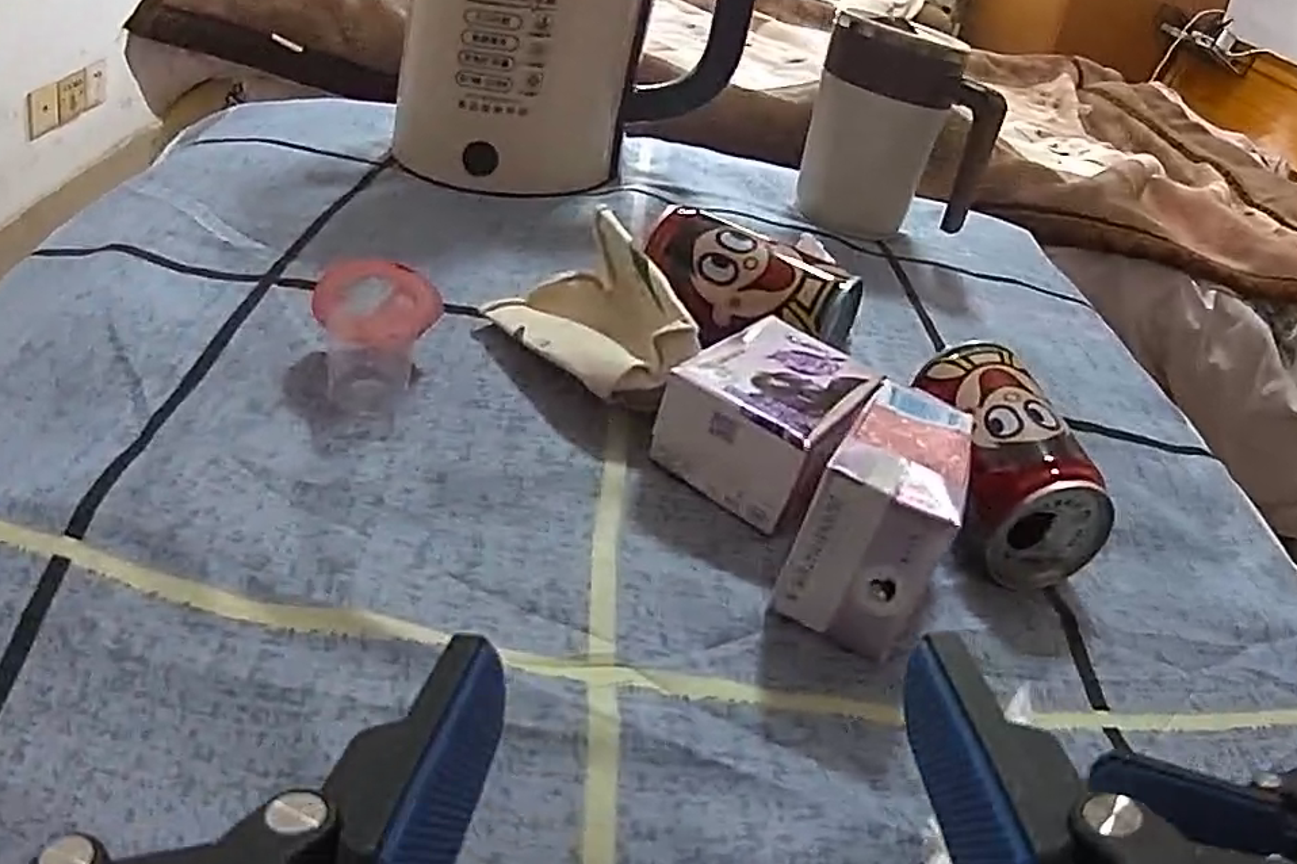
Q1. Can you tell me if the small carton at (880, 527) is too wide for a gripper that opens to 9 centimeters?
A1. no

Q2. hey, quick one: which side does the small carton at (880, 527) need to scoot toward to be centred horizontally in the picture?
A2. left

